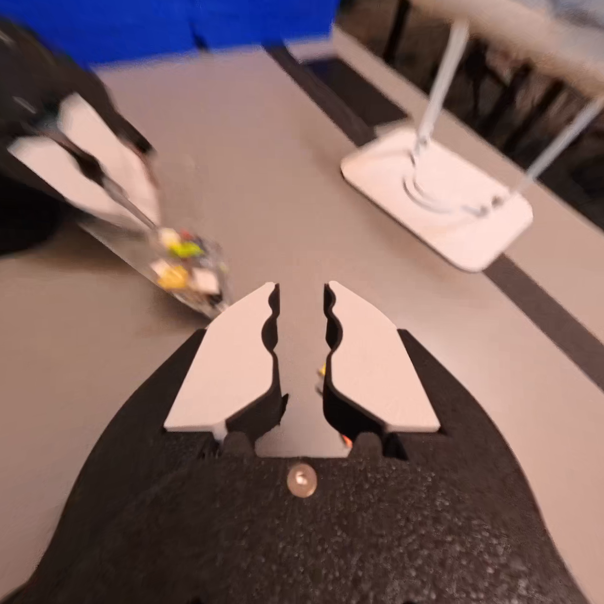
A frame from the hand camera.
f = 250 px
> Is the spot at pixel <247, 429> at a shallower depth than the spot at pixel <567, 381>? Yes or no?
yes
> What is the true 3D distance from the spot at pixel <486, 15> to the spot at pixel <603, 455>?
My estimate is 37.2 cm.
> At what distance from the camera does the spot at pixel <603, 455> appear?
Around 21.2 cm.
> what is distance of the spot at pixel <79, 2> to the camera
Roughly 36.2 cm.
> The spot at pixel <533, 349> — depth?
The depth is 25.0 cm.
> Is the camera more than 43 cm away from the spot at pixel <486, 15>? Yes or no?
no
